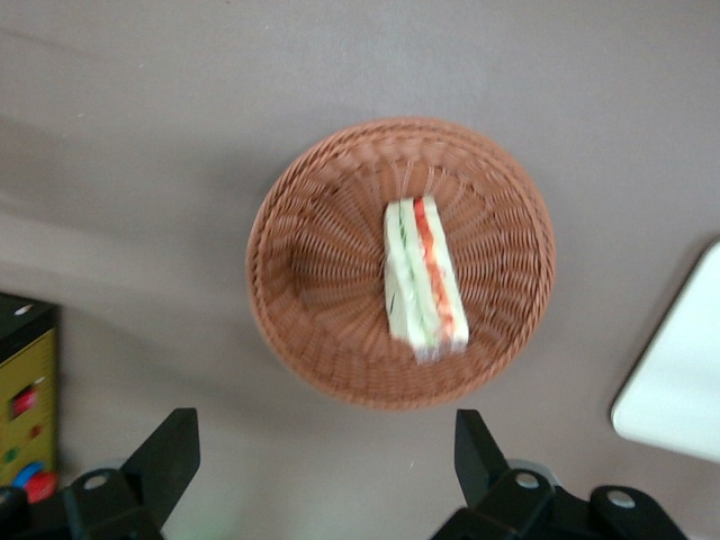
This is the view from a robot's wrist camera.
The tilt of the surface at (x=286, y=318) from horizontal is 61 deg.
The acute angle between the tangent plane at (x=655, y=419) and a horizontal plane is 0 deg.
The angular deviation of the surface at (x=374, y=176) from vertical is 88 deg.
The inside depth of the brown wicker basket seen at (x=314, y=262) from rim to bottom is 4.3 cm.
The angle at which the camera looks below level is 71 deg.
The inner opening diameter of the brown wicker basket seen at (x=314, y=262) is 27.3 cm.
